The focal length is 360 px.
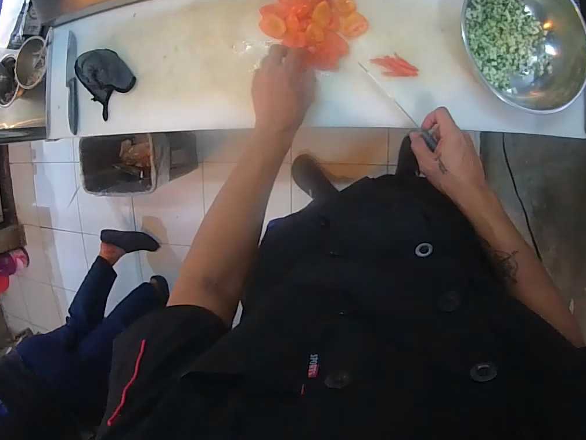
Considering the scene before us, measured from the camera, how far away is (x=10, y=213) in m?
1.798

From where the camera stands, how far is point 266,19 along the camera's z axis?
555mm

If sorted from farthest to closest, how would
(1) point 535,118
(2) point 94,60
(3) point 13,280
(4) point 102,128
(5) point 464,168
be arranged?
1. (3) point 13,280
2. (4) point 102,128
3. (2) point 94,60
4. (1) point 535,118
5. (5) point 464,168

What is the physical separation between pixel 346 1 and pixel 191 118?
356 millimetres

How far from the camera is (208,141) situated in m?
1.493

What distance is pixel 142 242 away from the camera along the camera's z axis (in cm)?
162.6

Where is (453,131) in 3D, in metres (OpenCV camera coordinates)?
(0.230, -0.123, 0.464)

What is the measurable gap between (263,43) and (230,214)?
32.7cm

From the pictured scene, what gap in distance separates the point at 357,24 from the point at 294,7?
11.4 cm

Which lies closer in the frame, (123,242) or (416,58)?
(416,58)

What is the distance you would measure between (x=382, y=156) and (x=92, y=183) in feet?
3.977

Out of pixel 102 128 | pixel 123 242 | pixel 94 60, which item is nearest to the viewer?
pixel 94 60

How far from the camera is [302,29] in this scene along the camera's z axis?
1.798 ft

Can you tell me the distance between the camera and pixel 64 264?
189.8 centimetres

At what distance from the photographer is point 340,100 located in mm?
579

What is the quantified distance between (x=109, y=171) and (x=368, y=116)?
121.6 cm

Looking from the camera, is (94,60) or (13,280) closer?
(94,60)

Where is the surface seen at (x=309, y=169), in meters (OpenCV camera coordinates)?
(0.065, -0.199, 1.419)

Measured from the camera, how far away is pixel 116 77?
24.11 inches

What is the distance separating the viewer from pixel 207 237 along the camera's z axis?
0.432 meters

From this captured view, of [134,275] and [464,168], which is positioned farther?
[134,275]

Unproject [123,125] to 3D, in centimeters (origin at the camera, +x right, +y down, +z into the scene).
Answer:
(-35.7, -19.1, 67.3)

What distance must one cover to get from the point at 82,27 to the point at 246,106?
0.462 m
